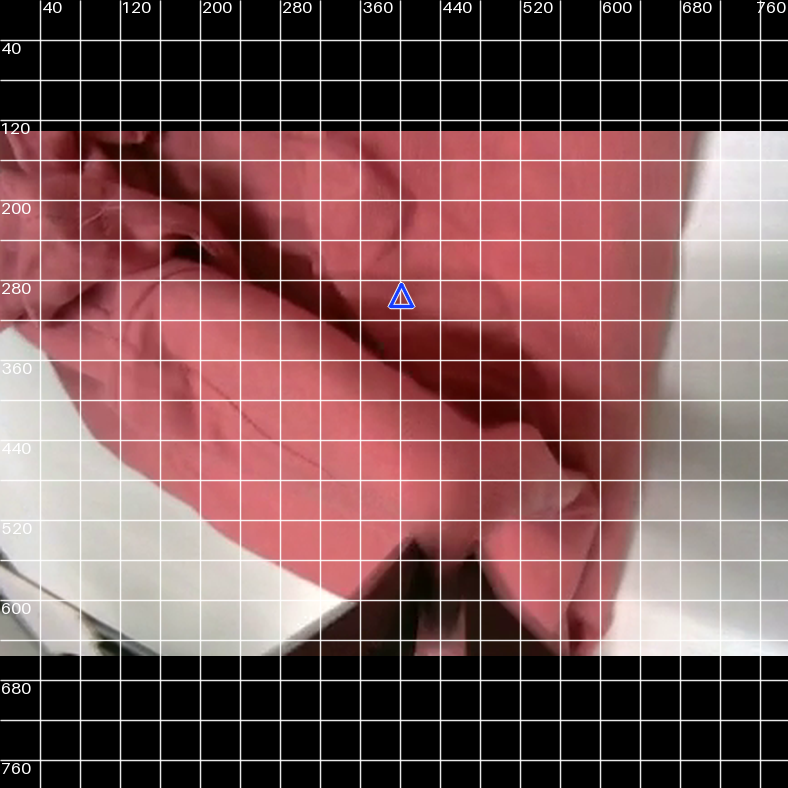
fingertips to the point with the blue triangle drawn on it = 7.0 centimeters
